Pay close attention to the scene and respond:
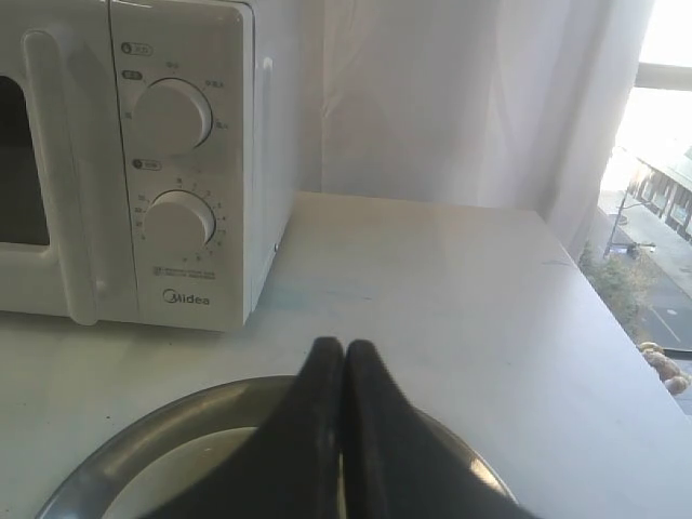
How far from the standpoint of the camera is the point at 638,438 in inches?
15.48

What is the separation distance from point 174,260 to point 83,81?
13.8 centimetres

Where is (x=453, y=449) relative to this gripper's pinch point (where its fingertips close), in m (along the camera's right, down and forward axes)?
(0.070, 0.103, 0.221)

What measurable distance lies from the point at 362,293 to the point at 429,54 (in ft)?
1.302

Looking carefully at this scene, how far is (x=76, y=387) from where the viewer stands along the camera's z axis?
39.9cm

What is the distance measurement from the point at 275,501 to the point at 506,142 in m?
0.814

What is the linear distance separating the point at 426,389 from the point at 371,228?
316mm

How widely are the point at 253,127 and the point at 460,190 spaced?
52.9 centimetres

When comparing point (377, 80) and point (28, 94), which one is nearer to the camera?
point (28, 94)

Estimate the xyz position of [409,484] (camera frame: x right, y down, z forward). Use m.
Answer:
(0.008, 0.030, 0.066)

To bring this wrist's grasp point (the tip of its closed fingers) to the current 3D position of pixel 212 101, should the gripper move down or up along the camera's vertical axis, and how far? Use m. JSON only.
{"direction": "up", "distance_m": 0.120}

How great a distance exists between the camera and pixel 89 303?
15.46 inches

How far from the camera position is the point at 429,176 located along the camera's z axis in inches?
33.30

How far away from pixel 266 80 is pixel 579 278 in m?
0.427

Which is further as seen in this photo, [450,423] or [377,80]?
[377,80]

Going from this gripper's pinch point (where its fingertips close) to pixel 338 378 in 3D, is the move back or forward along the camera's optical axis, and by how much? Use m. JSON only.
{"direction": "back", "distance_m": 0.024}

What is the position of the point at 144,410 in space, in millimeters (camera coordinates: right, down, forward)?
(-143, 124, 383)

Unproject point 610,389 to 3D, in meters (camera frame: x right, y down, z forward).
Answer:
(0.219, 0.126, 0.443)

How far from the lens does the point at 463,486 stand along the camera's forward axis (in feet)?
0.218

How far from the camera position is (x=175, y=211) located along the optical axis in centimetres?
37.0

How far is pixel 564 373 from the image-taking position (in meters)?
0.458

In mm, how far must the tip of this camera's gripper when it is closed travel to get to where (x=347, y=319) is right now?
391

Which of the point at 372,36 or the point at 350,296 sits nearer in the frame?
the point at 350,296

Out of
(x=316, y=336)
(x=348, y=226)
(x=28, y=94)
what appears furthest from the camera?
(x=348, y=226)

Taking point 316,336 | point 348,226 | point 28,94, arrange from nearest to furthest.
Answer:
1. point 28,94
2. point 316,336
3. point 348,226

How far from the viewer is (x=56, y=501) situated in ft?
0.962

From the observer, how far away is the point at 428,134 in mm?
816
